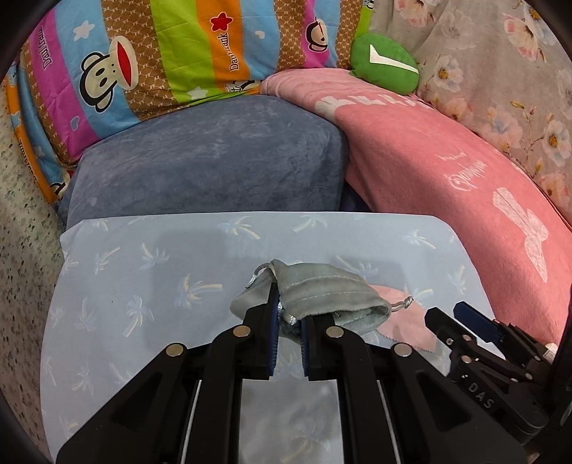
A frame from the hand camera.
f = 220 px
| deeper object, the spot at pixel (159, 230) vs the spot at pixel (436, 84) | The spot at pixel (436, 84). |
| farther object (the spot at pixel (358, 152) | the spot at pixel (208, 211)) | The spot at pixel (358, 152). |
| the spot at pixel (468, 208) observed depth | 30.1 cm. |
| the spot at pixel (472, 258) compared to the spot at pixel (267, 322), nearer | The spot at pixel (267, 322). |
| real distance the spot at pixel (436, 84) to the spot at pixel (267, 322) | 113.8 cm. |
